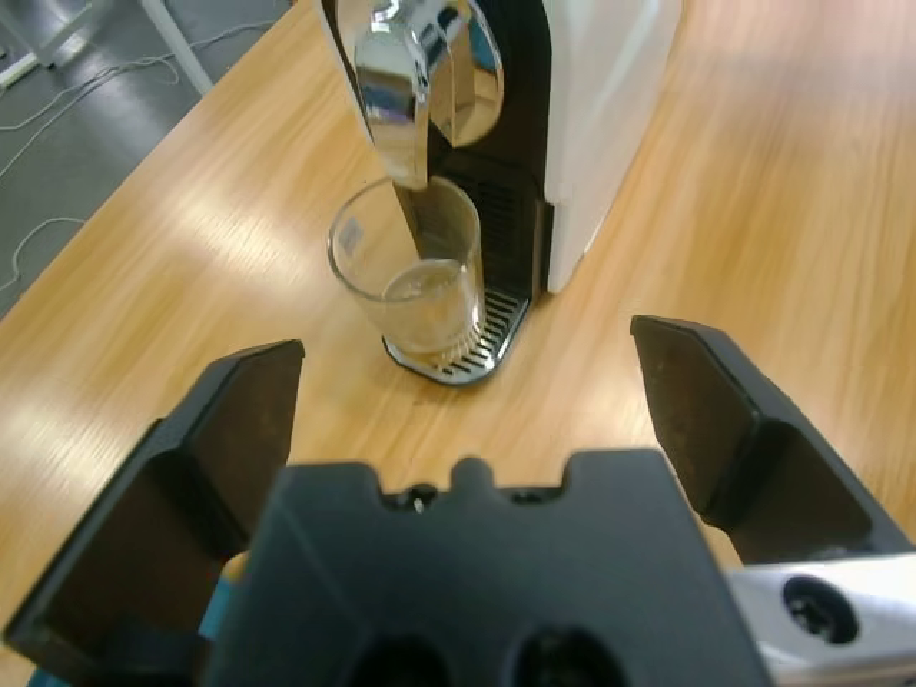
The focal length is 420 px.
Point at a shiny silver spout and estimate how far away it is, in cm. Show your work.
Position in the image: (427, 65)
Endpoints: (362, 109), (500, 63)
Size in pixels = √((500 − 362)² + (109 − 63)²) = 145 px
Physical size ≈ 4.9 cm
Distance from the camera = focal length × physical size / size in pixels = 420 × 4.9 / 145 = 14.2 cm
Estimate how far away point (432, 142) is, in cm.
15.6
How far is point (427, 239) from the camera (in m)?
0.26
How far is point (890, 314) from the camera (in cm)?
26.8
